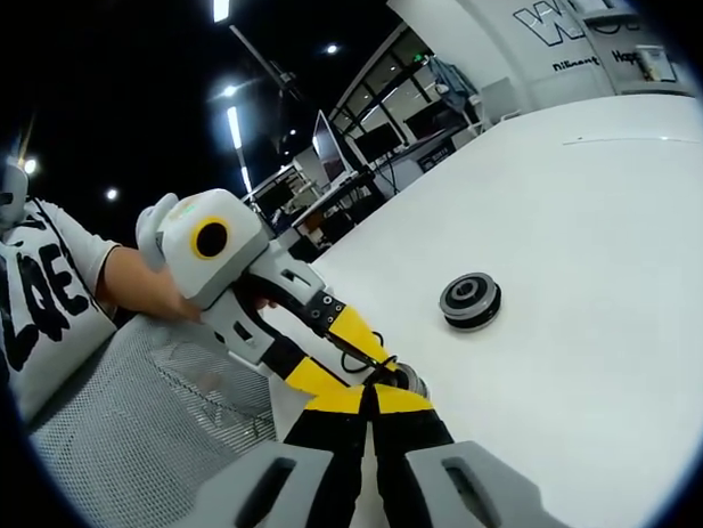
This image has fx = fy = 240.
Seen from the camera, the point at column 209, row 123 lies at a depth of 239.4 cm.
The point at column 364, row 259 has a depth from the camera of 38.6 cm.
For the point at column 515, row 396 versus the point at column 278, row 269, closer to the camera is the point at column 515, row 396.
Between the point at column 307, row 308 and the point at column 293, row 394, the one closer to the camera is the point at column 307, row 308.
The point at column 477, row 99 is at a depth of 163.6 cm.
The Euclidean distance from the point at column 364, row 259 to the point at column 307, row 308 measures 24.4 cm.
